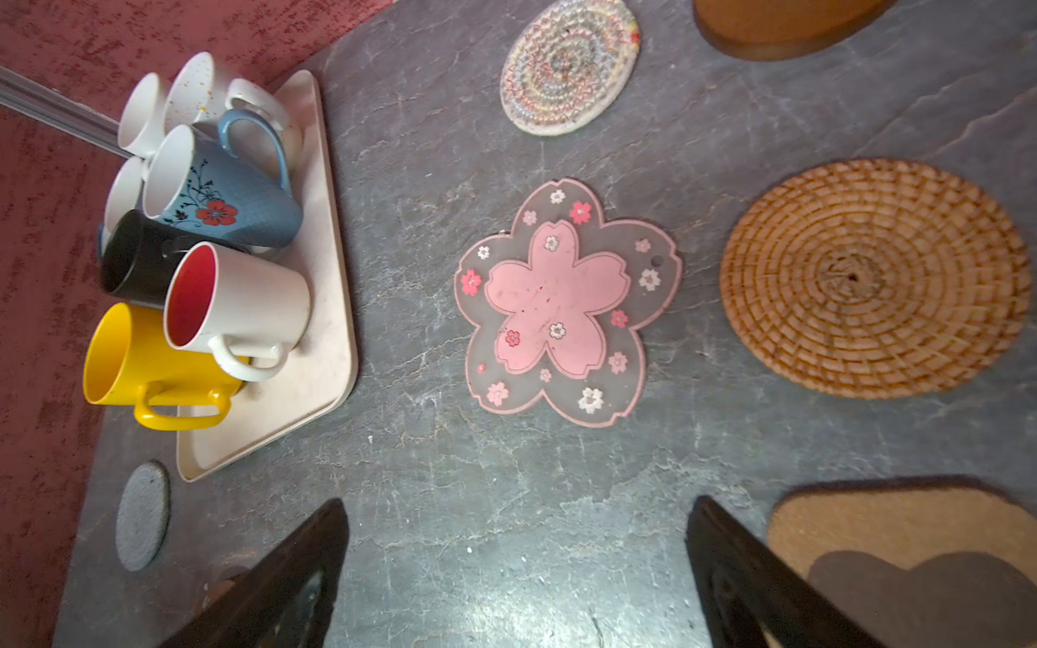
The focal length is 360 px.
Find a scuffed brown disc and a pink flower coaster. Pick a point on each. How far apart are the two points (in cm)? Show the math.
Scuffed brown disc: pixel (876, 275), depth ≈ 16.5 cm
Pink flower coaster: pixel (559, 287), depth ≈ 23.7 cm
Gap across the image ≈ 13.5 cm
Depth gap = 23.7 - 16.5 = 7.2 cm
Total distance = √(gap across the image² + depth gap²) = √(13.5² + 7.2²) = 15.3 cm
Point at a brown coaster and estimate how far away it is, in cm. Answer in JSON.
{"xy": [758, 30], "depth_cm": 20.3}
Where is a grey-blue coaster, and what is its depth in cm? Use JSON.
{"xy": [142, 518], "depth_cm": 41.8}
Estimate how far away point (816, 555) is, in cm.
15.6
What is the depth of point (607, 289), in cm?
22.2
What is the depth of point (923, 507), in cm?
14.5
